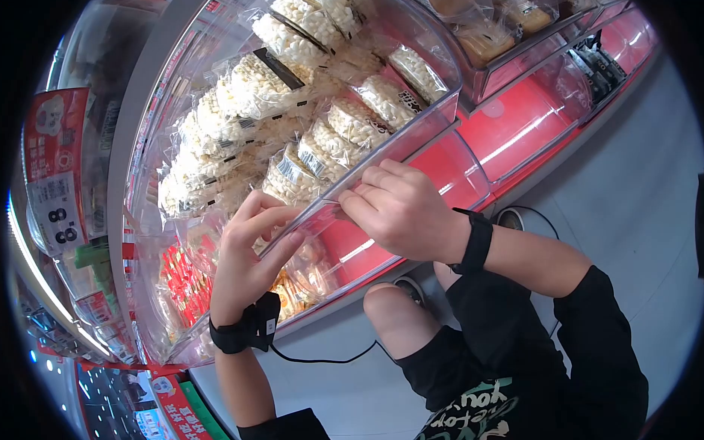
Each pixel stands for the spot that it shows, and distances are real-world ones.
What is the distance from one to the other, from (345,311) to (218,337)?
0.739 metres

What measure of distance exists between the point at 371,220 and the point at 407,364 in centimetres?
37.1

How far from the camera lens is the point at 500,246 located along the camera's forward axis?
18.5 centimetres

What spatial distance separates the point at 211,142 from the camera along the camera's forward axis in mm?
194

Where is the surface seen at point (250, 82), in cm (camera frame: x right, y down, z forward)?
(-8.8, -11.7, 15.8)

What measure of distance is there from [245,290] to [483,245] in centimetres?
22.1

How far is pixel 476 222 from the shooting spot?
0.634 feet

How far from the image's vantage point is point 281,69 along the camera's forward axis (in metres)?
0.173

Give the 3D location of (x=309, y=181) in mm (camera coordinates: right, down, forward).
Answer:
(-42, -37, 221)

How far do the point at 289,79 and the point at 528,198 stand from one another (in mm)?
717

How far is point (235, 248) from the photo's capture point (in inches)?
7.07

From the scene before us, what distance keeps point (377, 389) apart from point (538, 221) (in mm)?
1027

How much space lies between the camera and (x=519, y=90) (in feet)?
1.052

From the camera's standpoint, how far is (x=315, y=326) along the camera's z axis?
89.9cm

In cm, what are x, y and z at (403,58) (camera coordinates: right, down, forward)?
(4.4, -14.2, 16.3)

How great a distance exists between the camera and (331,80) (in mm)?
214

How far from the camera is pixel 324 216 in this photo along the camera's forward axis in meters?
0.228
